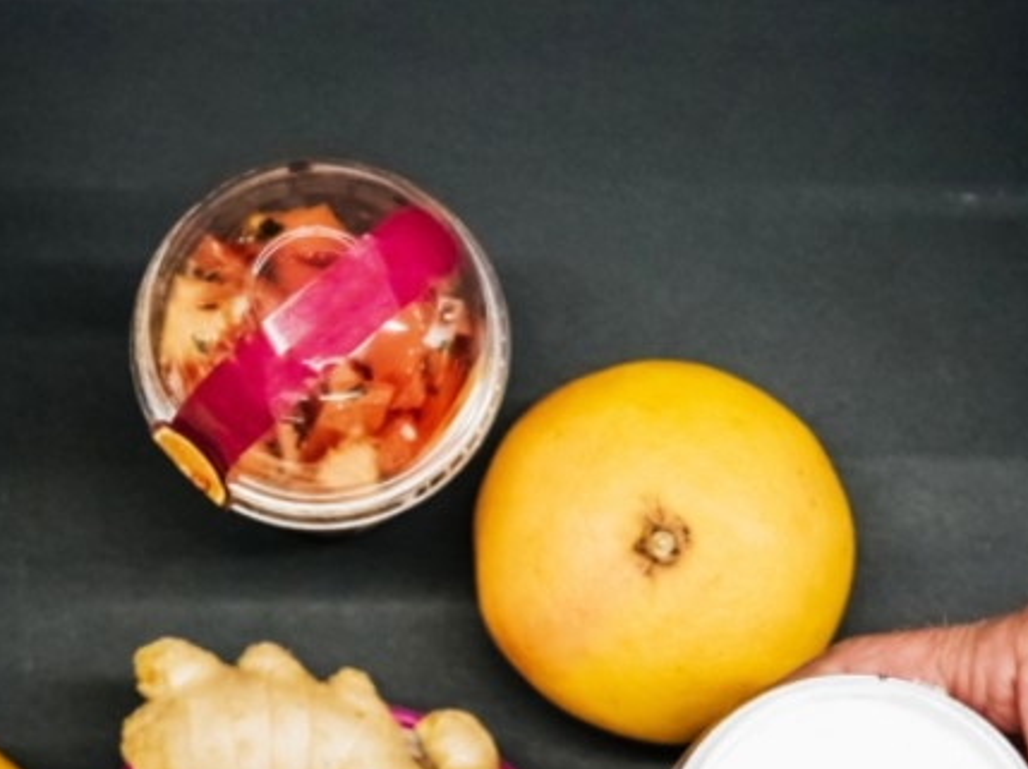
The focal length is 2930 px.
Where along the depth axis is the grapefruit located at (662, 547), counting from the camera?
It's roughly 77.1 cm from the lens.
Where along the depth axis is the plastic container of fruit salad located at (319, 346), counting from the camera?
It's roughly 77.0 cm from the lens.
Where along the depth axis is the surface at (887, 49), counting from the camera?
It's roughly 86.2 cm from the lens.
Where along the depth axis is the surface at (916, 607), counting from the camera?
It's roughly 85.2 cm from the lens.
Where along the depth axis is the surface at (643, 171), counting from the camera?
It's roughly 86.3 cm from the lens.
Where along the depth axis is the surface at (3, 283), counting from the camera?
It's roughly 86.5 cm from the lens.
